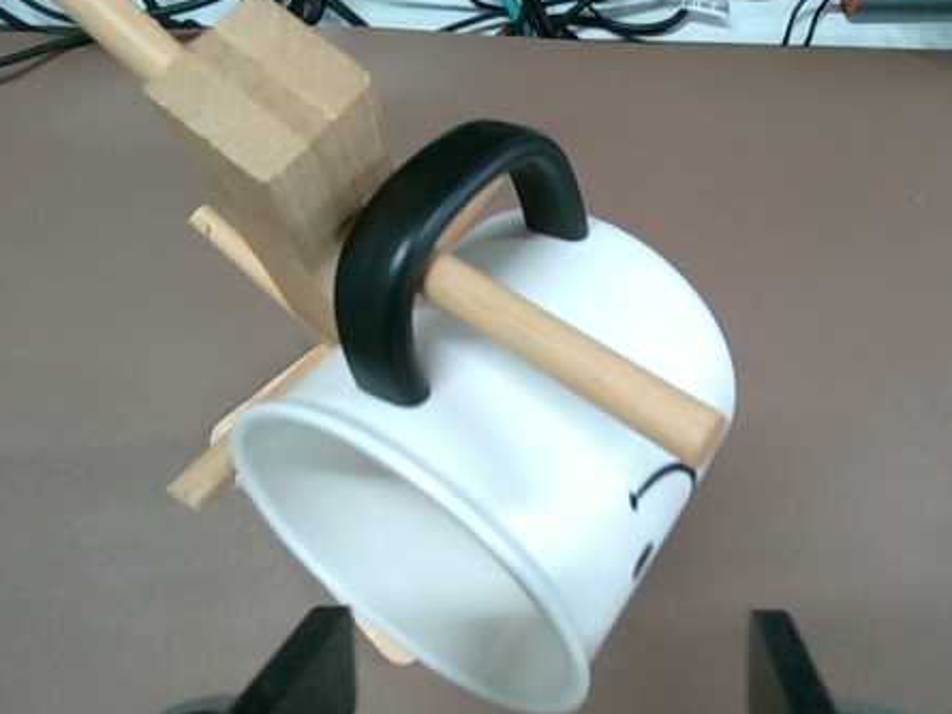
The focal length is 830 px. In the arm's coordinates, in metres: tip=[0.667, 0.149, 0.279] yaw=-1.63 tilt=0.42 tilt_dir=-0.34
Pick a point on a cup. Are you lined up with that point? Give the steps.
Cup: pixel (529, 441)
Spot straight below the gripper: (543, 662)
Error right in the image ≈ -0.005 m
Error up in the image ≈ 0.043 m
Image right, in the arm's axes = (cos(yaw), sin(yaw)) = (cos(-1.63), sin(-1.63)) = (-0.059, -0.998)
Image up, in the arm's axes = (-sin(yaw), cos(yaw)) = (0.998, -0.059)
Move = error right × image right + error up × image up = -0.005 × (-0.059, -0.998) + 0.043 × (0.998, -0.059) = (0.043, 0.002) m
Target = tip + move = (0.667, 0.149) + (0.043, 0.002) = (0.710, 0.151) m
Distance to move = √(0.043² + 0.002²) = 0.043 m
Lined up (within 0.02 m)? 0.043 ≥ 0.02, so no
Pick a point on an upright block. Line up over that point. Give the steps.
Upright block: pixel (274, 131)
Spot straight below the gripper: (543, 662)
Error right in the image ≈ -0.045 m
Error up in the image ≈ 0.079 m
Image right, in the arm's axes = (cos(yaw), sin(yaw)) = (cos(-1.63), sin(-1.63)) = (-0.059, -0.998)
Image up, in the arm's axes = (-sin(yaw), cos(yaw)) = (0.998, -0.059)
Move = error right × image right + error up × image up = -0.045 × (-0.059, -0.998) + 0.079 × (0.998, -0.059) = (0.081, 0.040) m
Target = tip + move = (0.667, 0.149) + (0.081, 0.040) = (0.748, 0.189) m
Distance to move = √(0.081² + 0.040²) = 0.090 m
Lined up before moving (within 0.02 m)? 0.090 ≥ 0.02, so no
